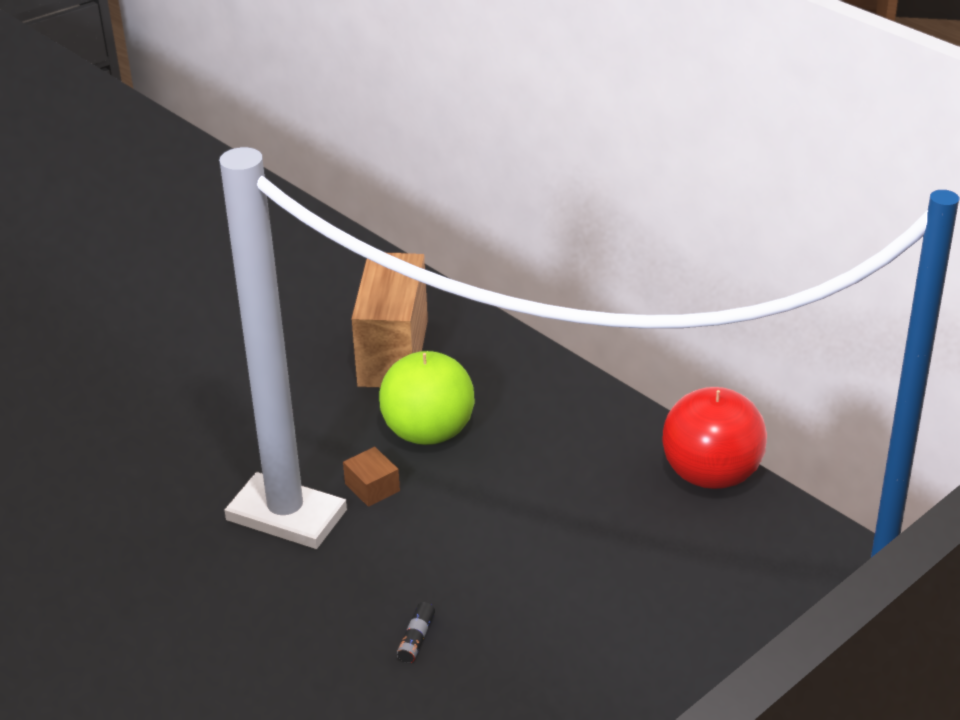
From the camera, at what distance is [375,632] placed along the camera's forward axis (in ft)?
4.228

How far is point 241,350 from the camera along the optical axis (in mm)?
1568

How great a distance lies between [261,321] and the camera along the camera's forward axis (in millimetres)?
1251

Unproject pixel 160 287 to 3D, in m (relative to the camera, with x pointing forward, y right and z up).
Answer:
(1.650, -0.308, 0.070)

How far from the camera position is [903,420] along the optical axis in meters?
1.057

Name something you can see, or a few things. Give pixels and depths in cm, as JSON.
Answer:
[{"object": "block", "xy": [387, 319], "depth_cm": 147.4}]

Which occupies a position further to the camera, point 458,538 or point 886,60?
point 886,60

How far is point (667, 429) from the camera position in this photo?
138.5 cm

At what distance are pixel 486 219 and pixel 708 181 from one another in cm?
41.4

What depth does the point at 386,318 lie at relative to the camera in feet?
4.841

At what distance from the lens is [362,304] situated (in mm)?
1493

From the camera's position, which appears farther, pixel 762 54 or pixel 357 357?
pixel 762 54

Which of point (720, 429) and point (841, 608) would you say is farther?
point (720, 429)

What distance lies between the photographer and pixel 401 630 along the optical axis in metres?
1.290

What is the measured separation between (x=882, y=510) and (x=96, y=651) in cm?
58.7

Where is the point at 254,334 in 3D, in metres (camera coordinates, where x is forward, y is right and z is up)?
(1.259, -0.166, 0.019)

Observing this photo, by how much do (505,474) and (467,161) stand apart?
32.13 inches

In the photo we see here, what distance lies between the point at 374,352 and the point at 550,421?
166mm
